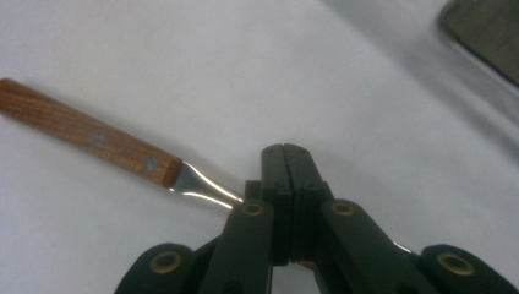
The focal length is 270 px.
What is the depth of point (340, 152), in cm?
11.5
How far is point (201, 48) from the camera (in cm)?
13.0
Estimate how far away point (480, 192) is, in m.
0.11
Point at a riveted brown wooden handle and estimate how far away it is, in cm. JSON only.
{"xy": [26, 105], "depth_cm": 11.7}
